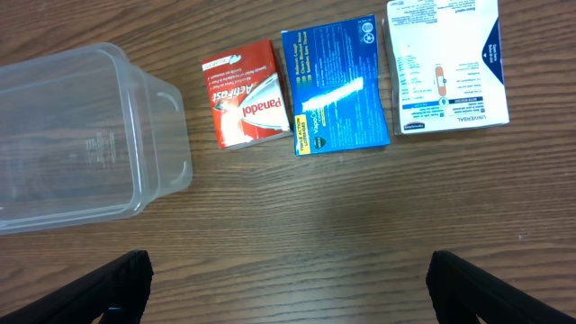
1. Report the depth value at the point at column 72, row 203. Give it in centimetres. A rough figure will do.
Maybe 34 centimetres.
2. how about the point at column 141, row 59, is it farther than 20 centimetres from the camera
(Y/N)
Y
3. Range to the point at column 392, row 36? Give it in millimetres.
232 millimetres from the camera.
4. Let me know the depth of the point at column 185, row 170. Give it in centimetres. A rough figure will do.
Roughly 30 centimetres from the viewpoint.
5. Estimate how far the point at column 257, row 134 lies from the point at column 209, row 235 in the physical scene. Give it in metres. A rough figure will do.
Somewhere around 0.13 metres.
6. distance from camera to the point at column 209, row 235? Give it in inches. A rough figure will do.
About 12 inches.
